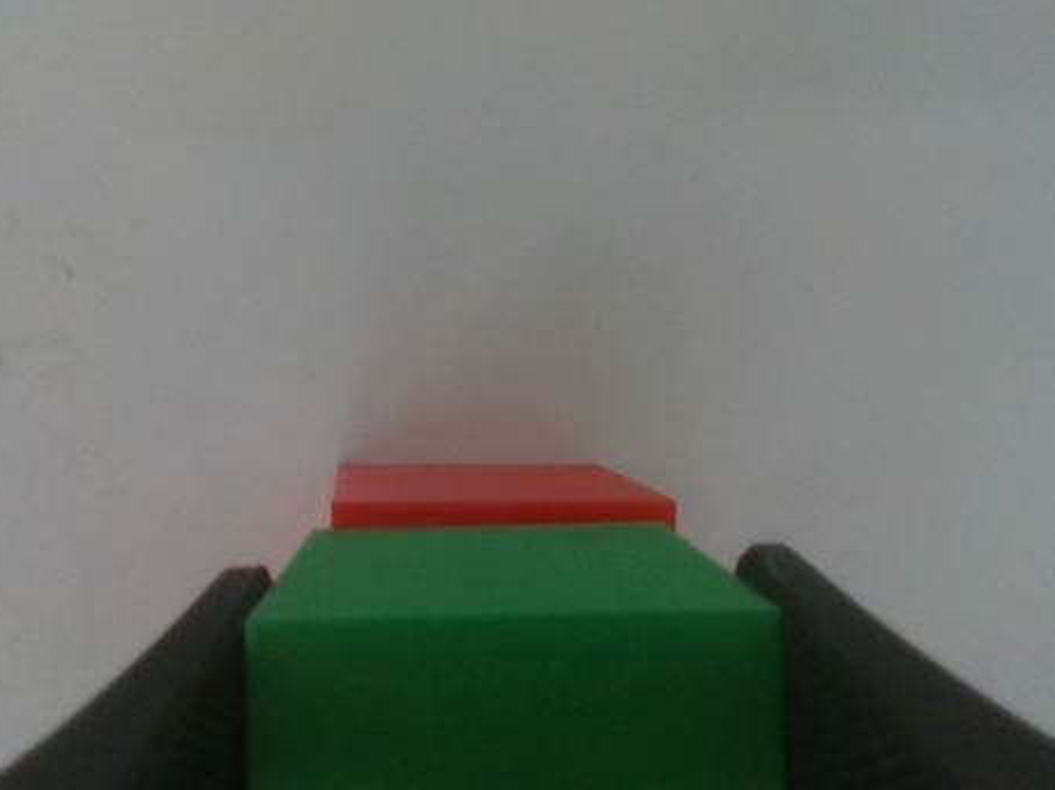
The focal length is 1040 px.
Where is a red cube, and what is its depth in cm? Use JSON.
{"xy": [501, 498], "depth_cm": 18.2}
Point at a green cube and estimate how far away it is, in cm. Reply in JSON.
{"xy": [512, 675], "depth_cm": 10.6}
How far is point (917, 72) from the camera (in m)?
0.20
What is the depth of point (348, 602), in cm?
11.2
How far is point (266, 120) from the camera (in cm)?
18.9
